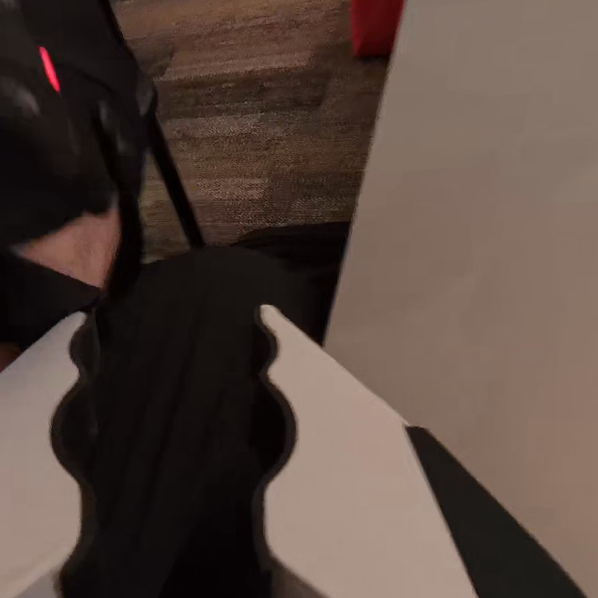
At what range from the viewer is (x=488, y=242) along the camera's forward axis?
14.69 inches

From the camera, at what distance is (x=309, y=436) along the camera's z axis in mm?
92

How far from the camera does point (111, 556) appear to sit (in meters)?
0.286

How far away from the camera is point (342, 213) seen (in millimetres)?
1354

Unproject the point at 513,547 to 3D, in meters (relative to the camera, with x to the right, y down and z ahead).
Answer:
(0.027, 0.033, 0.077)

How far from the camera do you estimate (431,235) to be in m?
0.383

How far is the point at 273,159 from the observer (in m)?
1.491

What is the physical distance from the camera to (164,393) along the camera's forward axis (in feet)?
1.119

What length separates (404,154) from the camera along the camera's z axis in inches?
16.86

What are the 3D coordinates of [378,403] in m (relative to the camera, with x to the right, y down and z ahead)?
(0.013, 0.019, 0.103)

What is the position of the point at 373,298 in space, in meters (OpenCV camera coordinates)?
(0.041, 0.003, 0.360)

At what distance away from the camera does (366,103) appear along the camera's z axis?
1.557 m
